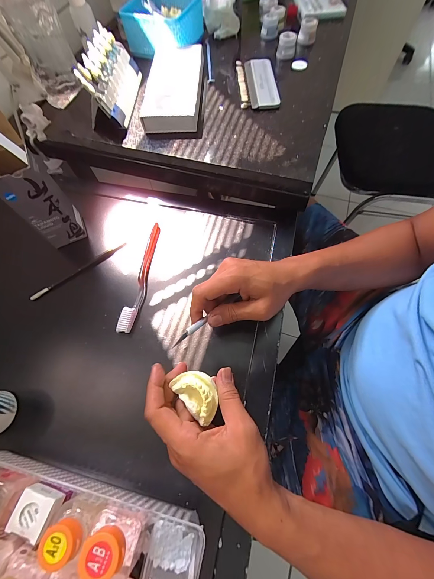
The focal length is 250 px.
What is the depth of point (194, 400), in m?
0.254
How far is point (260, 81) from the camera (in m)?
0.459
